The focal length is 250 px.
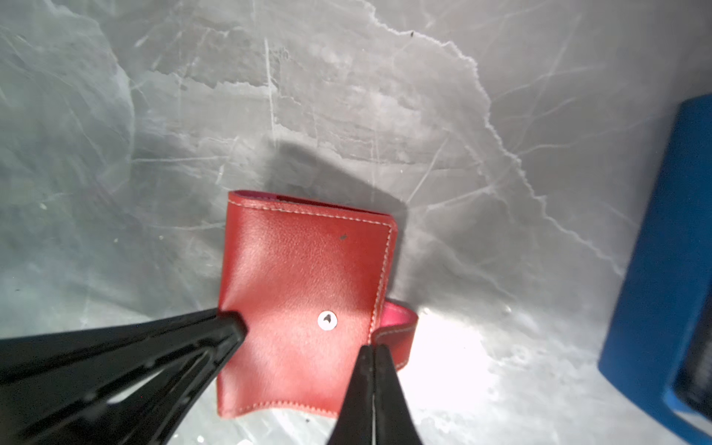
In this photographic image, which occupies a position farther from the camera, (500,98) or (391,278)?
(391,278)

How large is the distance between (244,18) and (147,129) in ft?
0.28

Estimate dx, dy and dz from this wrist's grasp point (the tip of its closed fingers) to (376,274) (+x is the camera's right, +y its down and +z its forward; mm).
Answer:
(3, -25, 16)

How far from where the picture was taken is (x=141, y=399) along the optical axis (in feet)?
0.34

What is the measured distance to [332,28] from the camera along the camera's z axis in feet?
0.39

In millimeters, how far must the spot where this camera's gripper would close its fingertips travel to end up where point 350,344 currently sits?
22

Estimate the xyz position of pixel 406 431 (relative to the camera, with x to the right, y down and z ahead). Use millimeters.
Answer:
(8, 47, 58)

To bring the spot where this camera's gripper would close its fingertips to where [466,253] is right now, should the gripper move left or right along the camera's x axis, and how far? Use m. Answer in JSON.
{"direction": "right", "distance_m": 0.045}

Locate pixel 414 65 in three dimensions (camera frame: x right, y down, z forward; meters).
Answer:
(0.019, -0.062, 0.112)

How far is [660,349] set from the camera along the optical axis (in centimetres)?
9.1

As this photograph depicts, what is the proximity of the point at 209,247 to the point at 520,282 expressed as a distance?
16.9 cm

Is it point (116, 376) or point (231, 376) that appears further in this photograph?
point (231, 376)

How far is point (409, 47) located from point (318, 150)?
61mm

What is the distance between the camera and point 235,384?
119 mm

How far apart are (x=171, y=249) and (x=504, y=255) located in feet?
0.63

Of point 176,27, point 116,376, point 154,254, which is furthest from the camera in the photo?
point 154,254

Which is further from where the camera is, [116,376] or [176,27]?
[176,27]

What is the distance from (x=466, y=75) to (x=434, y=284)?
0.09 meters

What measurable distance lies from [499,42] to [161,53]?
178 millimetres

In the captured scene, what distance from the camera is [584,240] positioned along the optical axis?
0.10 metres

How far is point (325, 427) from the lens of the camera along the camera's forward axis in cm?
14.7

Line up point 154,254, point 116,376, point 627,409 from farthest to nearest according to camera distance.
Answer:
point 154,254
point 627,409
point 116,376

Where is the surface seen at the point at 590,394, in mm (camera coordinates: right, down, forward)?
(98, 76, 112)

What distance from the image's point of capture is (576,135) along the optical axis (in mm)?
101

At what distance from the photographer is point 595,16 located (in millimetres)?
95

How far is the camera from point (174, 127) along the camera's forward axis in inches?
5.73

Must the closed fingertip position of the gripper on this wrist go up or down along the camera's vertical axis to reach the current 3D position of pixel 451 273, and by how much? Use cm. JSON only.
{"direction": "up", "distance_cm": 2.4}
